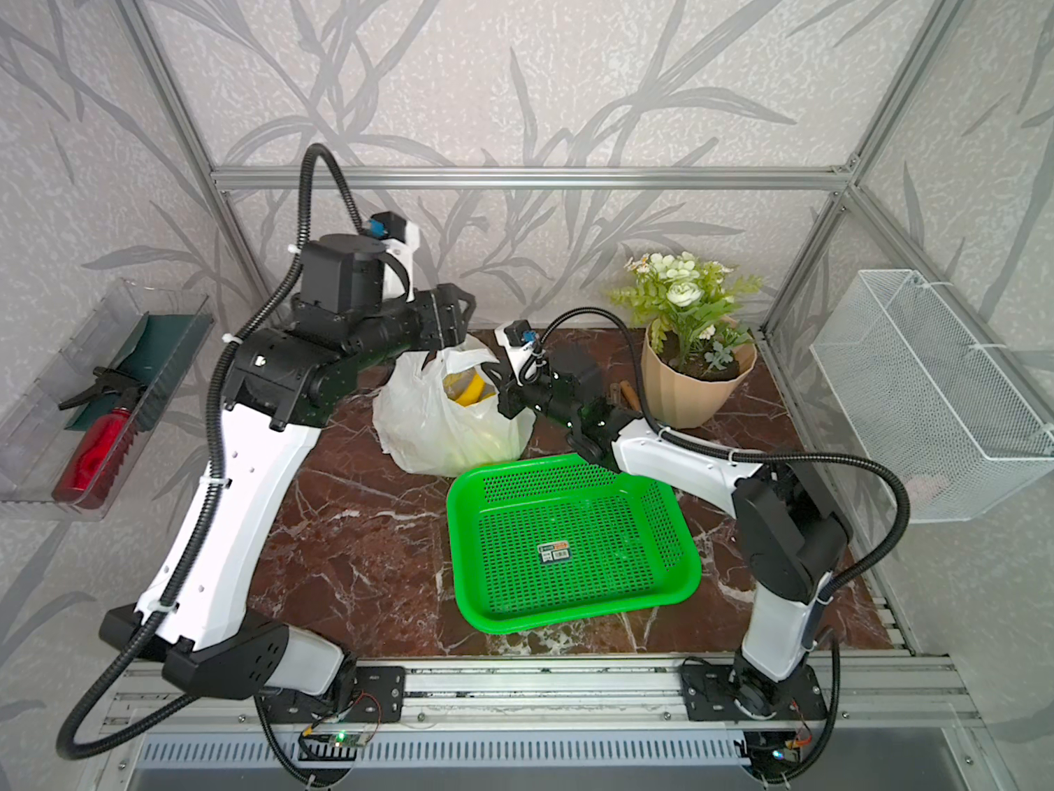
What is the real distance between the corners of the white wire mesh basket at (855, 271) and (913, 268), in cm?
9.8
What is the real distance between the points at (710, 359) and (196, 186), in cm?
101.0
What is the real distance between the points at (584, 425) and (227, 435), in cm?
43.7
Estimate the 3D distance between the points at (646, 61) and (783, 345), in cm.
74.0
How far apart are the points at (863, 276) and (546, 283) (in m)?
0.604
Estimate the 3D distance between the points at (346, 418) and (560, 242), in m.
0.585
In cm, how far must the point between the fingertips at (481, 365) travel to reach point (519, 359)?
11.2
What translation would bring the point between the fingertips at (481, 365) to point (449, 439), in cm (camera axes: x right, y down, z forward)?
-5.6, 12.6, 2.9
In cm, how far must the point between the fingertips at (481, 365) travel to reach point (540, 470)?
21.2
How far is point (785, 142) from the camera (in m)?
0.932
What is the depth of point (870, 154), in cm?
91.0
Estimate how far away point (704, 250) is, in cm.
111.7
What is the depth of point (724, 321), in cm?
98.1
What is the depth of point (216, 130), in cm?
89.9
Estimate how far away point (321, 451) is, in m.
1.019
